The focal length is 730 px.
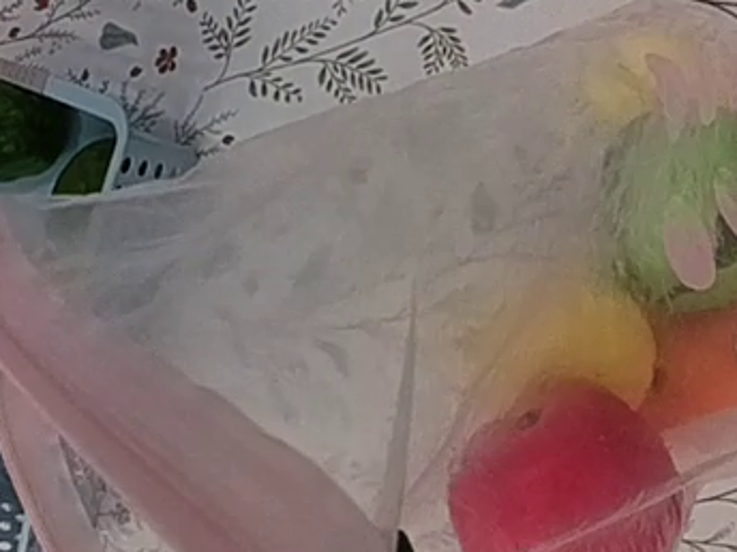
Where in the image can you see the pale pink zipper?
(80, 381)

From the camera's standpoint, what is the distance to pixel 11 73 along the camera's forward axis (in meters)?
0.352

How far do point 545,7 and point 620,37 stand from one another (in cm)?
4.5

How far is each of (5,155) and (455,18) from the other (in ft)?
0.887

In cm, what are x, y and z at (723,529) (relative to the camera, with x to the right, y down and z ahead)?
(17.6, 13.2, 32.5)

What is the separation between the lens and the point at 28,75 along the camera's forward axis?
34.8cm

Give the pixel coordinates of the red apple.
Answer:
(573, 510)

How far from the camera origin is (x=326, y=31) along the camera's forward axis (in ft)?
1.259

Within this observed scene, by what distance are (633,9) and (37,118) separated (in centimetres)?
34.1

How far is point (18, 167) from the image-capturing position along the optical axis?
413mm

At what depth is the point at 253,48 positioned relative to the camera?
398 millimetres

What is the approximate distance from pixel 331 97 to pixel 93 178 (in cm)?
13.9

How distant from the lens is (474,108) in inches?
13.39

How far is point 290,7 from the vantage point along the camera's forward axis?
0.390 meters

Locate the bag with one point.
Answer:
[316, 253]

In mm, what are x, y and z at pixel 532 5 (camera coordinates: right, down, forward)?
(85, -137, 349)

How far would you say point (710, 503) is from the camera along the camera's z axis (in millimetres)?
327
